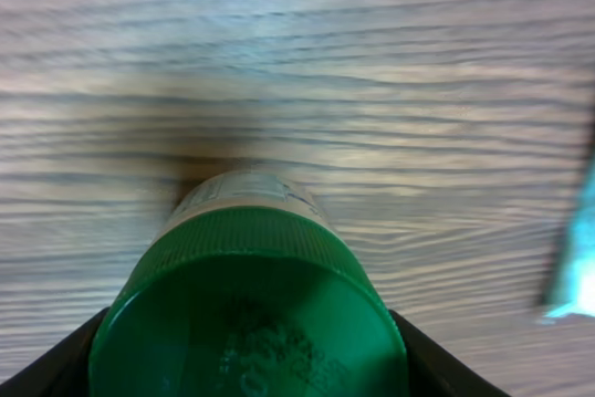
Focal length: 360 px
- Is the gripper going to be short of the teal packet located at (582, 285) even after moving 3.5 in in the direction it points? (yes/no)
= No.
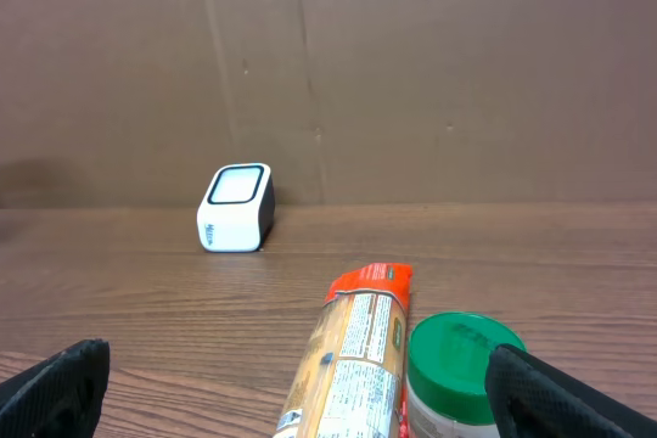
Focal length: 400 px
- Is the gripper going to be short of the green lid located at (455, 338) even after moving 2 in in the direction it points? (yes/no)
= Yes.
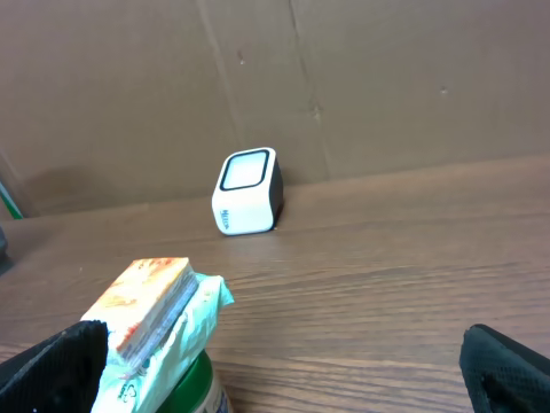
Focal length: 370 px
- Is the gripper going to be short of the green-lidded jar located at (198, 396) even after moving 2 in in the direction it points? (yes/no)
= Yes.
